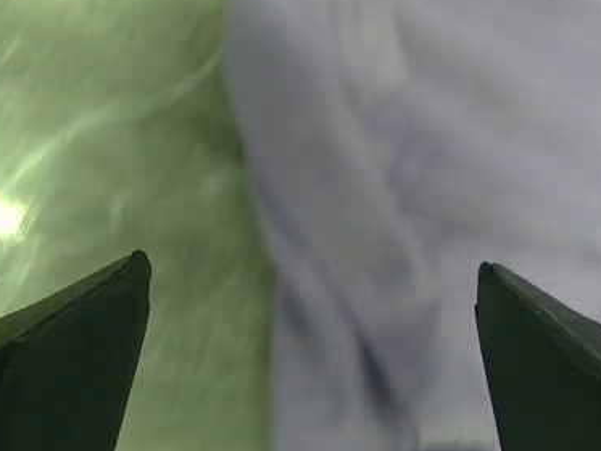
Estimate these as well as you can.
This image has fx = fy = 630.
<question>Where does the lavender cloth at (469, 82) sit laterally compared with the fingertips?</question>
<answer>5.0 cm to the right.</answer>
<question>Tell me how much farther the gripper must advance to line up with the lavender cloth at (469, 82).</question>
<answer>Roughly 8.7 cm.</answer>
